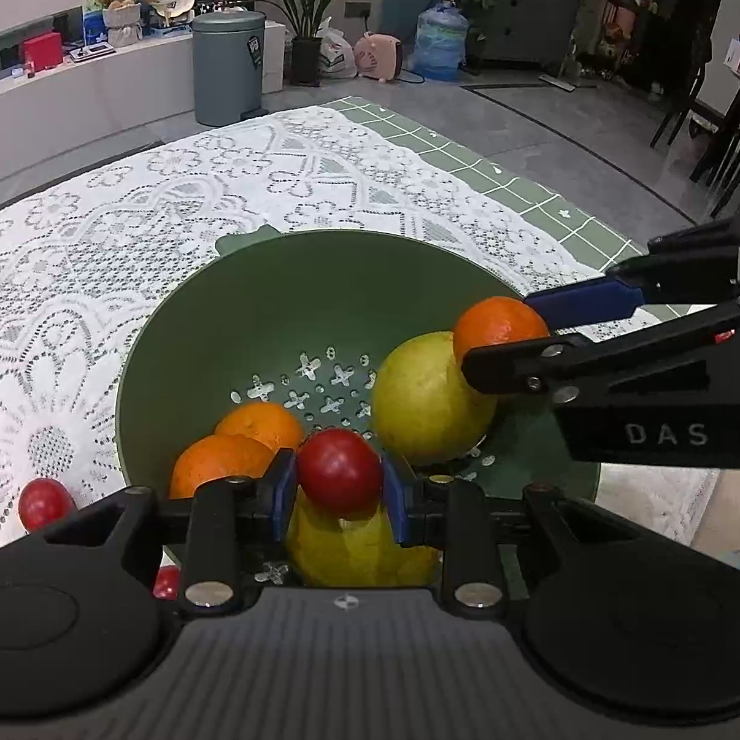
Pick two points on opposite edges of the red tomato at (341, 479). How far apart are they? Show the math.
True span ≈ 2.9 cm
Endpoints: (328, 428), (350, 515)
Span in the image = √((350 − 328)² + (515 − 428)²) = 90 px
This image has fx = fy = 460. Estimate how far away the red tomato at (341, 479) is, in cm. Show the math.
Distance = focal length × true span ÷ span in the image = 460 × 2.9 ÷ 90 = 14.8 cm
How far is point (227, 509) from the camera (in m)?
0.091
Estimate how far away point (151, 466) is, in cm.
16.1
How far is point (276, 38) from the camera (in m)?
1.492
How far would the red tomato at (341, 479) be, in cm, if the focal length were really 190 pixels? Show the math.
Distance = focal length × true span ÷ span in the image = 190 × 2.9 ÷ 90 = 6.1 cm
